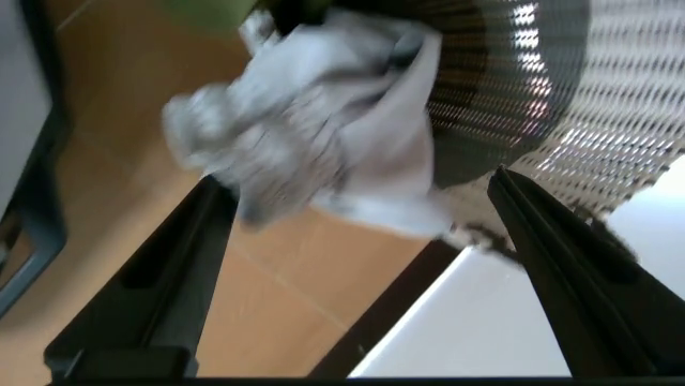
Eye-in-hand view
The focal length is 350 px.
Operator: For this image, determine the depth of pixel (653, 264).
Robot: 61.5 cm or so.
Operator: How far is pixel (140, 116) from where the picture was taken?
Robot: Approximately 52.4 cm.
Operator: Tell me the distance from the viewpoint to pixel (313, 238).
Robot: Close to 70.9 cm.
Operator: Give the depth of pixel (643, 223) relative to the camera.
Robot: Depth: 66.1 cm.
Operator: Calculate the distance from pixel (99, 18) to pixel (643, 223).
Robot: Around 97.0 cm.
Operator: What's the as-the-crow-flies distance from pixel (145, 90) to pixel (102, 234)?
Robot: They're about 24.0 cm apart.
